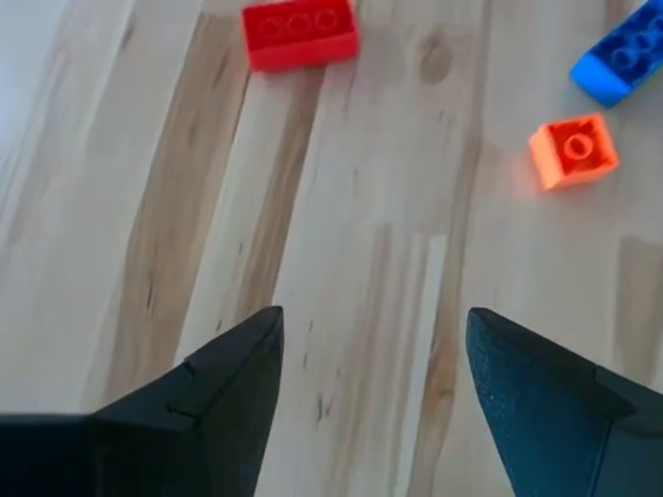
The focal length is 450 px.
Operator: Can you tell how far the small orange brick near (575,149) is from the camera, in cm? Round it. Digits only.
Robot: 24
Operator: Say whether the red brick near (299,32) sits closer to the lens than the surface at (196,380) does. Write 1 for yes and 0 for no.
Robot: 0
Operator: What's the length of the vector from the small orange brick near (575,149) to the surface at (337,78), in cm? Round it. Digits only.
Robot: 14
